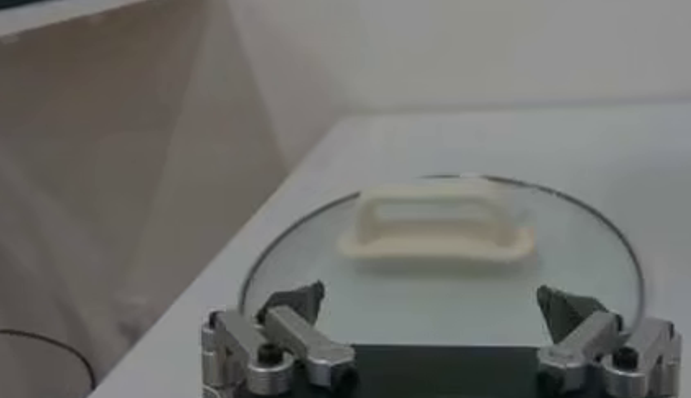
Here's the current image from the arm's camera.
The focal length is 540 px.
Question: Depth estimate for the lid seen at 442,269, please. (Unit: inches)
Answer: roughly 15.0 inches

Question: For this image, is point 321,159 less than 20 inches away from the camera? Return a boolean.
Answer: false

Question: From this vantage point, how far off is point 659,113, in inches?
Answer: roughly 22.4 inches

Question: So which is further, point 385,279 or point 526,354?
Answer: point 385,279

